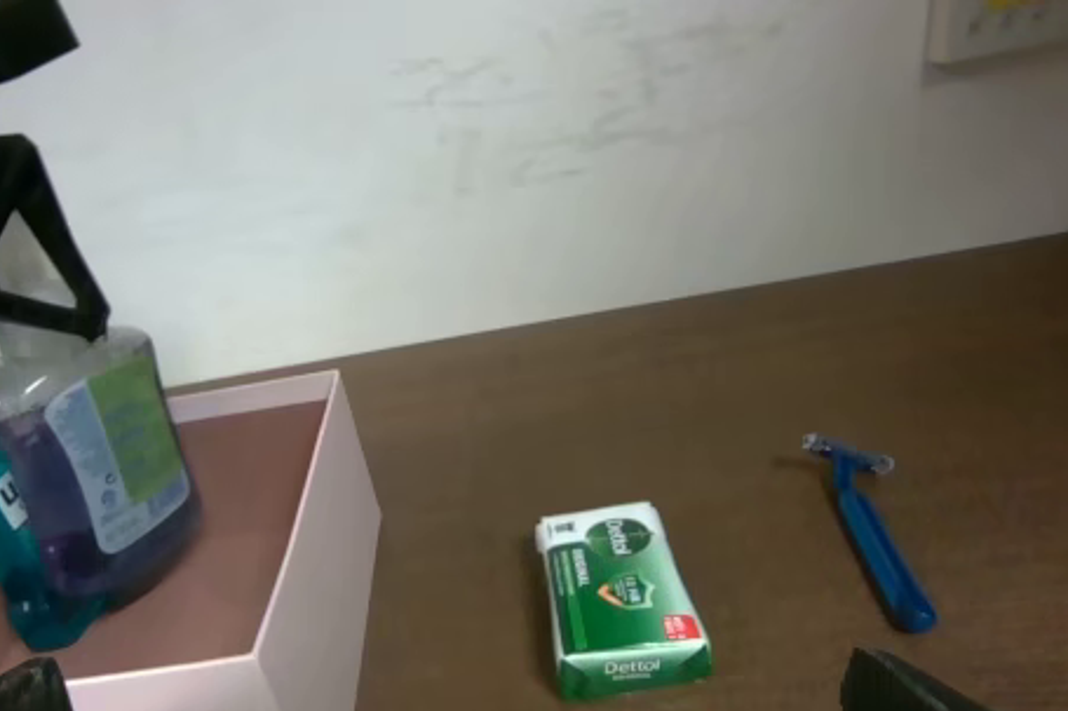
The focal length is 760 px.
For the green Dettol soap bar at (627, 630), the width is 2.1 in.
The green Dettol soap bar at (627, 630) appears at a camera distance of 11.4 in.
The range from the camera to the blue razor at (909, 611) is 11.6 in.
